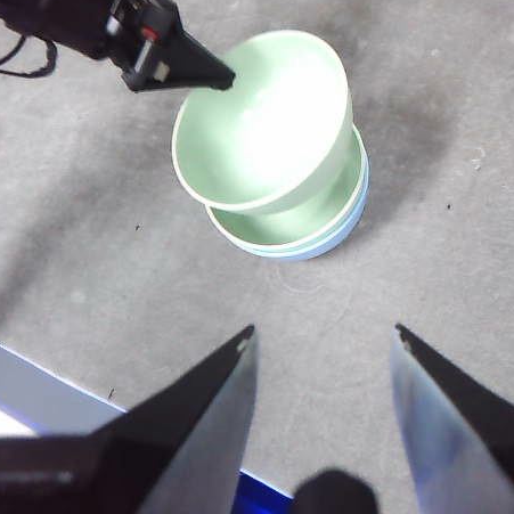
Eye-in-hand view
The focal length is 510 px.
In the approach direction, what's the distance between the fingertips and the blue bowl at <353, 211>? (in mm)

The blue bowl at <353, 211> is 259 millimetres ahead.

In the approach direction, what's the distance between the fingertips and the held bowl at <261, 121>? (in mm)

The held bowl at <261, 121> is 291 millimetres ahead.

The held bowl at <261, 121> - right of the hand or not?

no

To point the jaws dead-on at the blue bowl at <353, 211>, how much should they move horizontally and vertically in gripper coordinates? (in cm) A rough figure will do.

Shift 2 centimetres right and 5 centimetres down.

